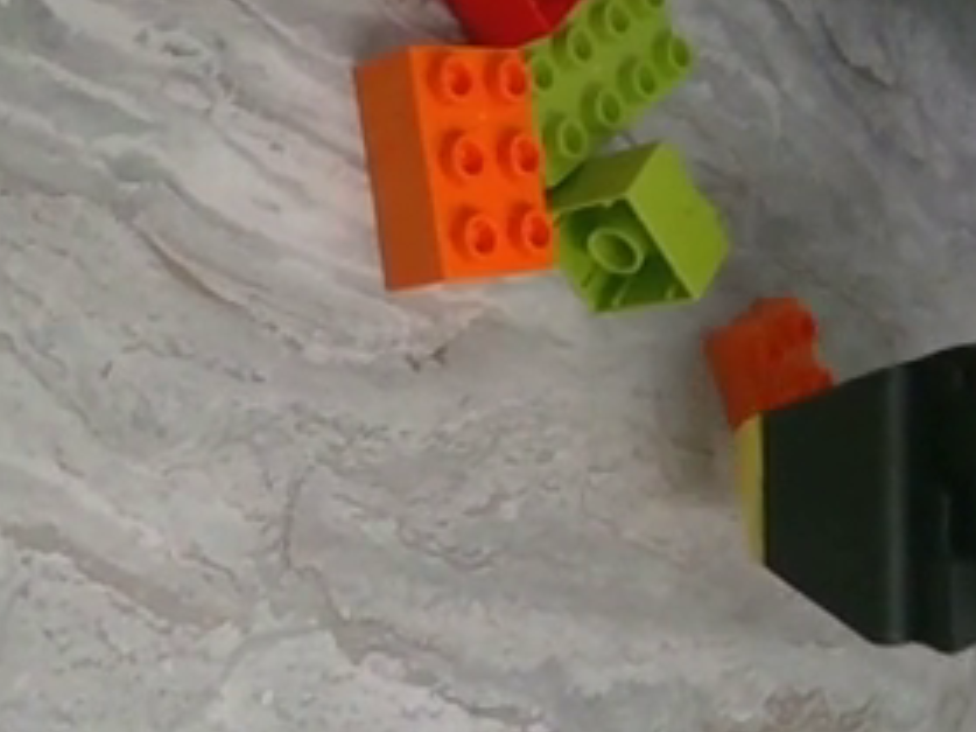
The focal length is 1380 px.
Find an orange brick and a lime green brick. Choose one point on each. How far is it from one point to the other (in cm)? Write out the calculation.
Orange brick: pixel (453, 152), depth ≈ 27.3 cm
Lime green brick: pixel (638, 232), depth ≈ 30.4 cm
Offset in the image plane ≈ 4.5 cm
Depth offset = 30.4 - 27.3 = 3.1 cm
Distance = √(offset in the image plane² + depth offset²) = √(4.5² + 3.1²) = 5.5 cm
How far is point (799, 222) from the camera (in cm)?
38.5
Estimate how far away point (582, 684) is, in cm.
31.5
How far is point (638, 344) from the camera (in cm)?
33.7
